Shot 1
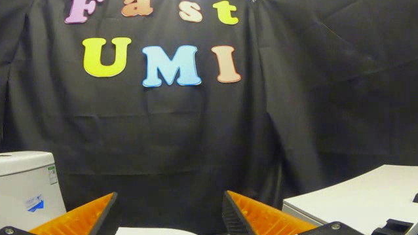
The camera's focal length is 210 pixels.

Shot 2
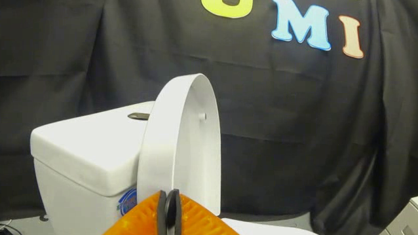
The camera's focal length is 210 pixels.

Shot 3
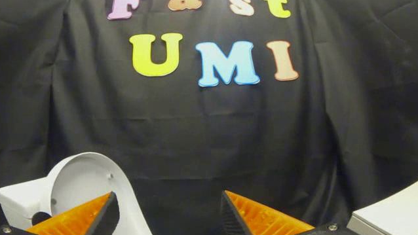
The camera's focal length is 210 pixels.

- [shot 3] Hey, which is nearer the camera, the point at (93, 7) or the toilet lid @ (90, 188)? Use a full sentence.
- Depth-wise, of the point at (93, 7) and the toilet lid @ (90, 188), the nearer is the toilet lid @ (90, 188).
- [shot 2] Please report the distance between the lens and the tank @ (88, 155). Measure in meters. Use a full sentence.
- The camera is separated from the tank @ (88, 155) by 0.16 m.
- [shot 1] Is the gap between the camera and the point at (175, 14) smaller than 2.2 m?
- Yes
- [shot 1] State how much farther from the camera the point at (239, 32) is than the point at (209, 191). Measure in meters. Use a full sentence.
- The distance from the camera to the point at (239, 32) minus the distance to the point at (209, 191) comes out to 0.27 m.
